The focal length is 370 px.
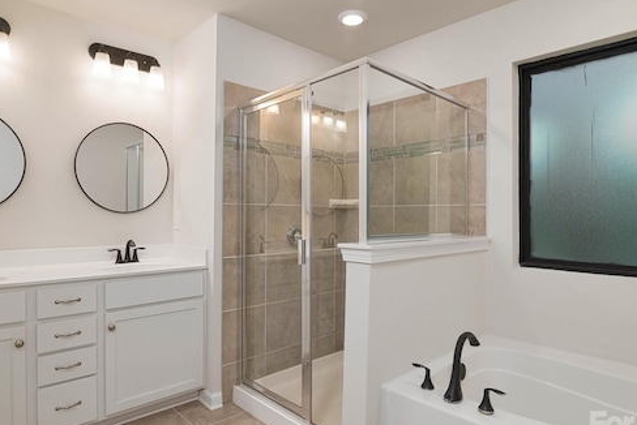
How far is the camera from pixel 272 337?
250 centimetres

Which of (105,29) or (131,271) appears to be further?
(105,29)

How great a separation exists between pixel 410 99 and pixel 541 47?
79 cm

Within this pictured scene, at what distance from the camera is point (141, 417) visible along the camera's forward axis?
2.25m

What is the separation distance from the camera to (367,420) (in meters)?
1.61

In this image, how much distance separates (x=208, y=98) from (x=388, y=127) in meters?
1.24

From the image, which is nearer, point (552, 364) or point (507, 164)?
point (552, 364)

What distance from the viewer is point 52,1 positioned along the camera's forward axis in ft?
7.36

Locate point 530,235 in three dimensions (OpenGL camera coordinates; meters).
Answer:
(1.31, -0.14, -2.36)

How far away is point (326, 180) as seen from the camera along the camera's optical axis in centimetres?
231

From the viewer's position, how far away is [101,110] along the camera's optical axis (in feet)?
8.35

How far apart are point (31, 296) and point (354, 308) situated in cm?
160

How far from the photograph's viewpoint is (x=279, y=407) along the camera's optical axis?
7.29 feet

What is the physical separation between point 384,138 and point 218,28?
4.45ft

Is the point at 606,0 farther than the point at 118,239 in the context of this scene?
No

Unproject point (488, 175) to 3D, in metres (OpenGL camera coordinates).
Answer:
(1.09, 0.24, -2.44)

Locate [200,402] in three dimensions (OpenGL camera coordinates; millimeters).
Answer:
(-787, -1260, -2478)

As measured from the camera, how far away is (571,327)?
6.98 ft

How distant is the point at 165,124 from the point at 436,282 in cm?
224

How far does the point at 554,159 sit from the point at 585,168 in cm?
17

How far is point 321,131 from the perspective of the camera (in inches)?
89.8
